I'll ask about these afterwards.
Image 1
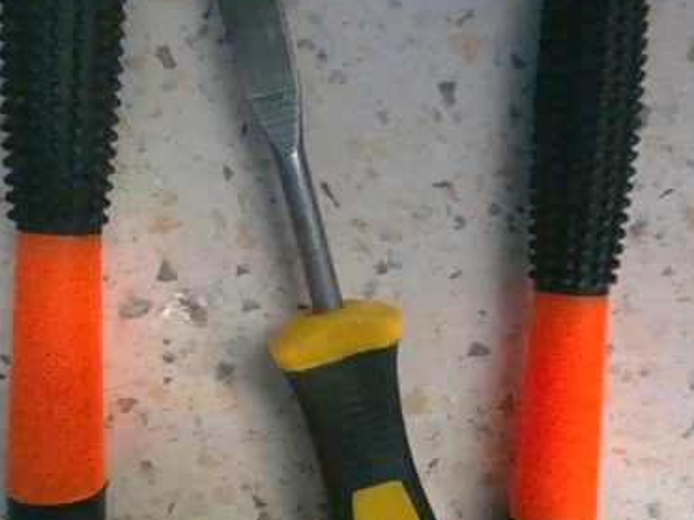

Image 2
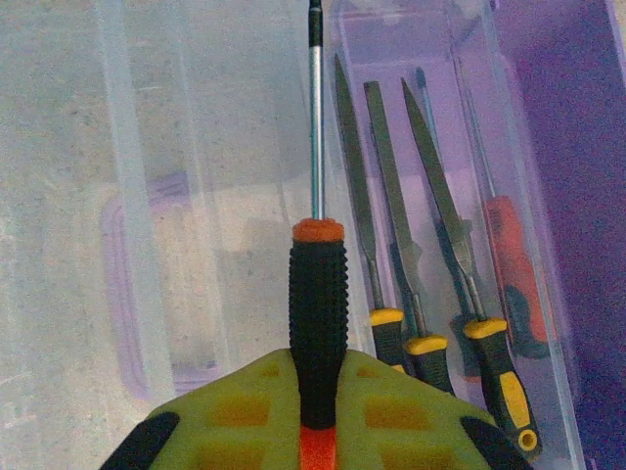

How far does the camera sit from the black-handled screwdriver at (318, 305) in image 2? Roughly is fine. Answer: Around 8 cm
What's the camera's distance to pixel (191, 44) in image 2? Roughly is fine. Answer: Around 24 cm
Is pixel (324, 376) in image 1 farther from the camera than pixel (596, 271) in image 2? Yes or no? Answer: No
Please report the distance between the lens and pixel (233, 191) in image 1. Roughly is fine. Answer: Around 10 cm
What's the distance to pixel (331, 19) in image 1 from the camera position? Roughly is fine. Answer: Around 10 cm
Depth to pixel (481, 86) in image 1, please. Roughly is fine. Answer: Around 10 cm
